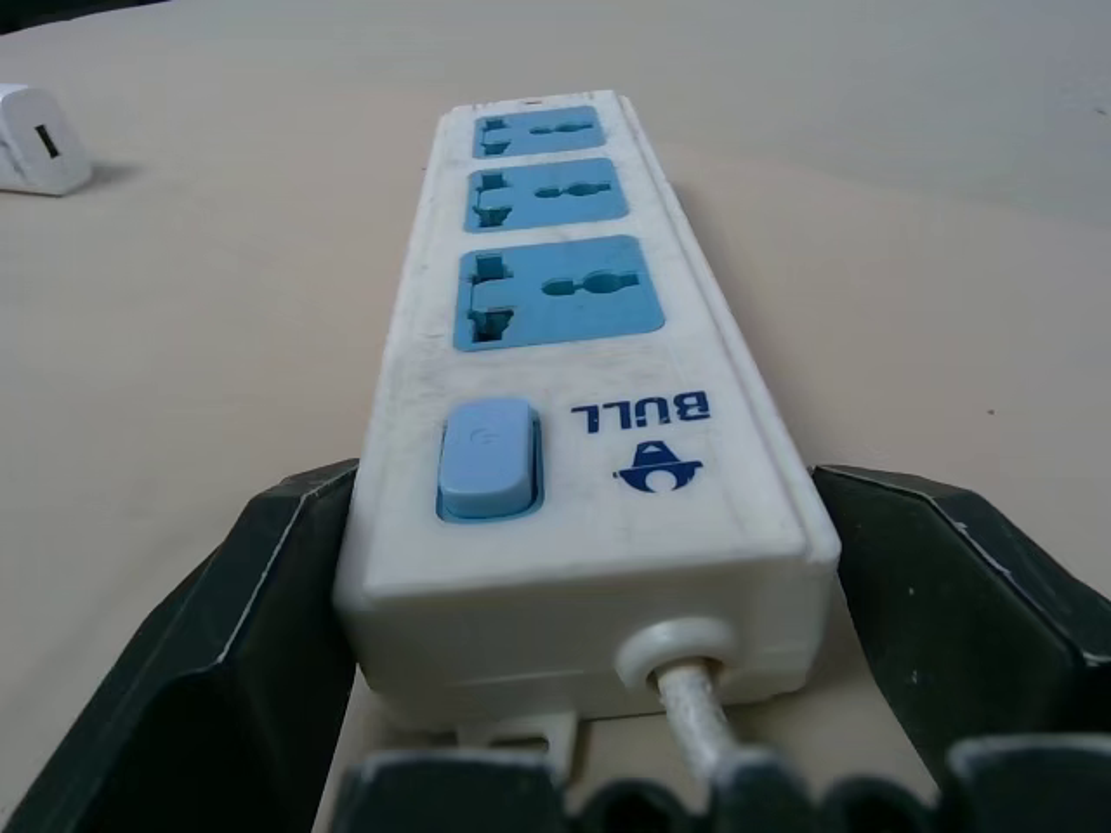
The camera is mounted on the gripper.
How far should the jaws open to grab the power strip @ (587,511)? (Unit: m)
0.061 meters.
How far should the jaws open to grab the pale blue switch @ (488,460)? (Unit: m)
0.011 meters.
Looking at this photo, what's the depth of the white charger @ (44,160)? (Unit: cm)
26.4 centimeters.
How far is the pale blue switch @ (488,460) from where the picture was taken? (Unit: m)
0.081 meters.
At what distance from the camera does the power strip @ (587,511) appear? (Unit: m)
0.079 meters.
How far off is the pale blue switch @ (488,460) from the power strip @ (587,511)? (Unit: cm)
1.3 centimeters.
